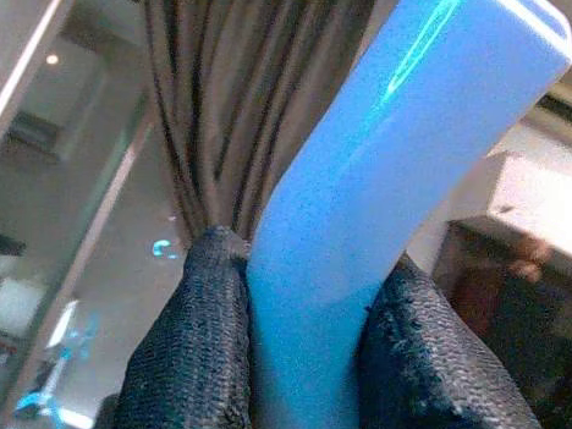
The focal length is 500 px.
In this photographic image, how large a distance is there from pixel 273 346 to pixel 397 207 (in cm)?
2.7

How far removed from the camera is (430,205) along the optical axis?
0.244ft

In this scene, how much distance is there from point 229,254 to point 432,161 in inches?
1.34

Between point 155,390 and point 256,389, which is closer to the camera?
point 155,390

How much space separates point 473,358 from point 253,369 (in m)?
0.032

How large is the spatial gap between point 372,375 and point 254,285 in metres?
0.021

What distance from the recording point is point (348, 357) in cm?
7.4

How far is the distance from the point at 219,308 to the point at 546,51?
0.057 metres

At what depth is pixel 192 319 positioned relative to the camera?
0.064 m

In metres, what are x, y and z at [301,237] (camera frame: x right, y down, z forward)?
(0.002, 0.003, 0.071)

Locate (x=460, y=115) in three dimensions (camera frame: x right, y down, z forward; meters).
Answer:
(0.024, -0.014, 0.070)

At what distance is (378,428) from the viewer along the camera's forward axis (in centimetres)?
6.6

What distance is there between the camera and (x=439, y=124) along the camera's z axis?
0.227ft

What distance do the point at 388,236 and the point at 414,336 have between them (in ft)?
0.049

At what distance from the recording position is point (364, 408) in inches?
2.78

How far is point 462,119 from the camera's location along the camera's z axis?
0.231 ft

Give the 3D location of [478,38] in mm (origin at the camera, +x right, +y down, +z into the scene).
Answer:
(25, -23, 67)

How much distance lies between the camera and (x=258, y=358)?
75 millimetres

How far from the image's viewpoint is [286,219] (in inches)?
2.88

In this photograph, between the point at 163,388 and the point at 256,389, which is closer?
the point at 163,388
